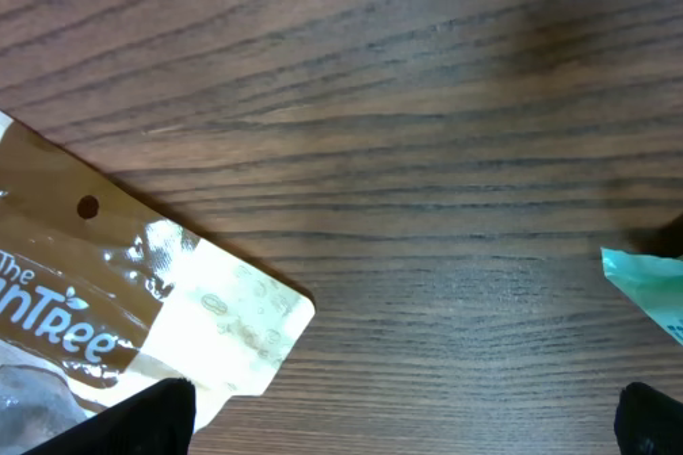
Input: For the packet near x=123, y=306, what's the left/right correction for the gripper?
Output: 10.0 centimeters to the left, roughly.
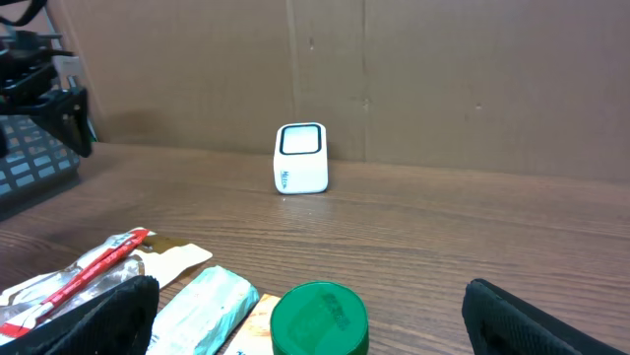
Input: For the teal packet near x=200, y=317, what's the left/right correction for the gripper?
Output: 10.4 centimeters to the left, roughly.
